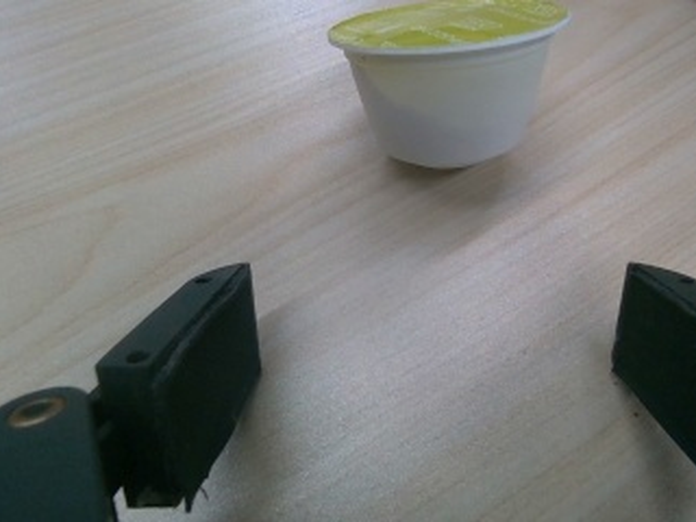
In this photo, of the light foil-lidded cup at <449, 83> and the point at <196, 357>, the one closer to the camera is the point at <196, 357>.
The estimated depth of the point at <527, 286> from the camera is 110 millimetres.
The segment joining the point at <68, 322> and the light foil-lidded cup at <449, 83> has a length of 102 millimetres.
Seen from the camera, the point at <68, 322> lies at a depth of 116 millimetres.
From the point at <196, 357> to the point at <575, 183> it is 105 millimetres.
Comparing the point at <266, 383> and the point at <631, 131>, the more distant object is the point at <631, 131>.
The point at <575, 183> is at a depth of 124 millimetres.
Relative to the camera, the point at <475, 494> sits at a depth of 90 millimetres.
